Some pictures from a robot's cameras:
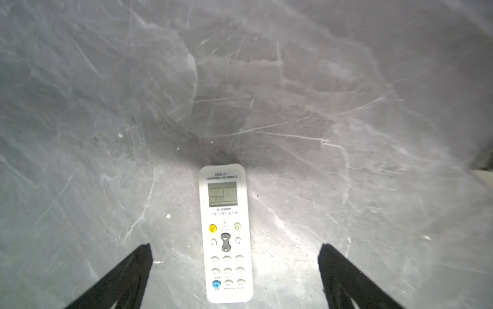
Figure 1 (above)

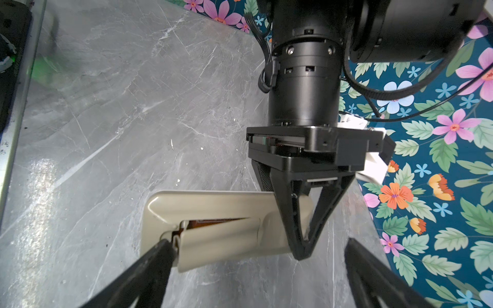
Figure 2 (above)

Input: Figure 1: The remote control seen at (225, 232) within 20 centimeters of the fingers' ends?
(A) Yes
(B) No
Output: A
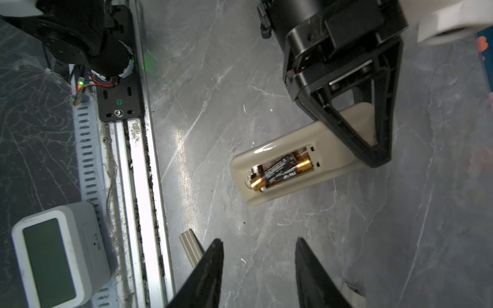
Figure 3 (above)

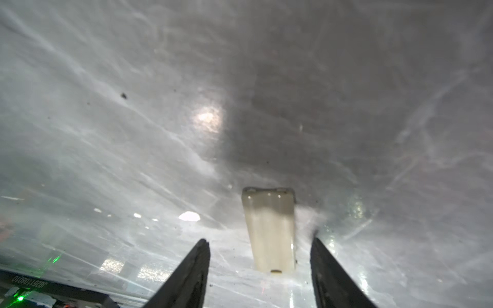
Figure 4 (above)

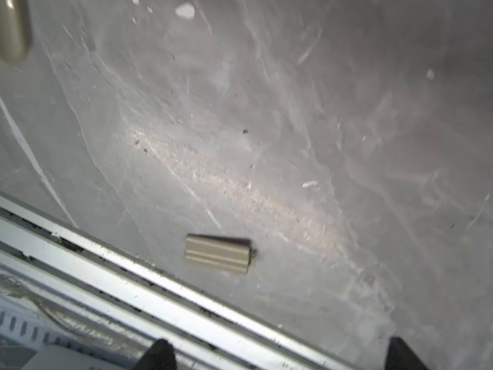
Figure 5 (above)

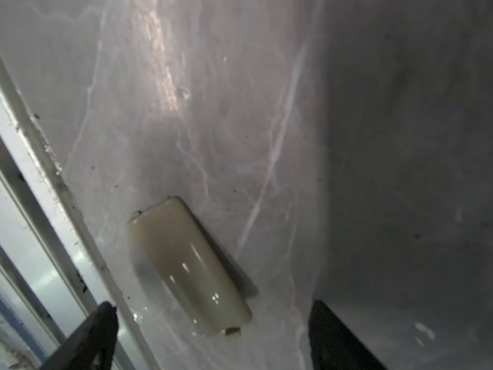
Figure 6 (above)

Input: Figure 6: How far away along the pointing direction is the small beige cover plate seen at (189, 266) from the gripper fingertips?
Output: 0.7 centimeters
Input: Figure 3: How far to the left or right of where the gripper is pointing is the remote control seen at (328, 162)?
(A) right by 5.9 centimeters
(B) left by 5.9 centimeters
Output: A
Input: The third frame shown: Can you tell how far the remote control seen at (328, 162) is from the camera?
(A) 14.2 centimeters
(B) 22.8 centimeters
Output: A
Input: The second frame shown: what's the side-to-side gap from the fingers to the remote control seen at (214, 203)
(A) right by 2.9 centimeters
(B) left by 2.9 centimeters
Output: B
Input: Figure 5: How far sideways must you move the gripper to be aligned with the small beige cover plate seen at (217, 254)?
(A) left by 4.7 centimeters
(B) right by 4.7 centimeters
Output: A
